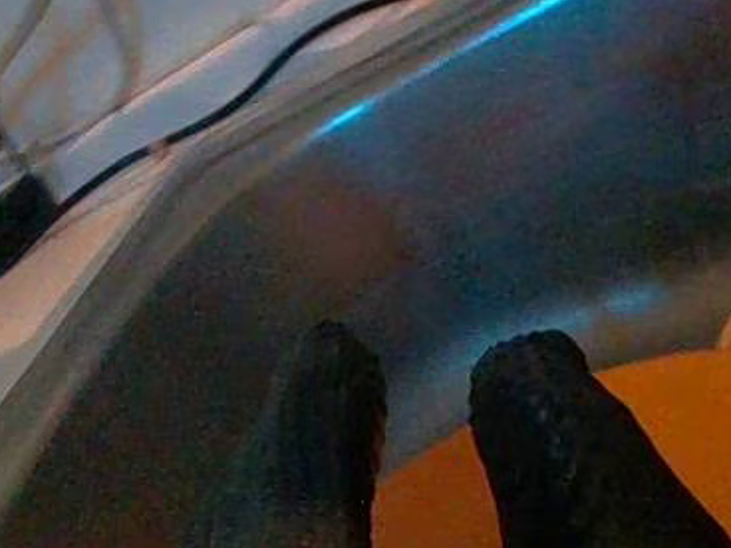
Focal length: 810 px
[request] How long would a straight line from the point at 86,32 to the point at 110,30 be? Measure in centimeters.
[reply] 1.5 cm
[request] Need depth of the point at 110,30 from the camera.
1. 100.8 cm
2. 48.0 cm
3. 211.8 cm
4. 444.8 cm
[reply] 2
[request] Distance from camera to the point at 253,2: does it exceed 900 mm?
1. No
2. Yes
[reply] 1
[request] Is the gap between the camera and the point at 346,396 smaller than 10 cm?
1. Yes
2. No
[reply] 1
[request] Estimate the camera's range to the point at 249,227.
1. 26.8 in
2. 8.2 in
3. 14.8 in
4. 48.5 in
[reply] 3
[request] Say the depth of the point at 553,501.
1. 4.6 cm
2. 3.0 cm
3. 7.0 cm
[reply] 3
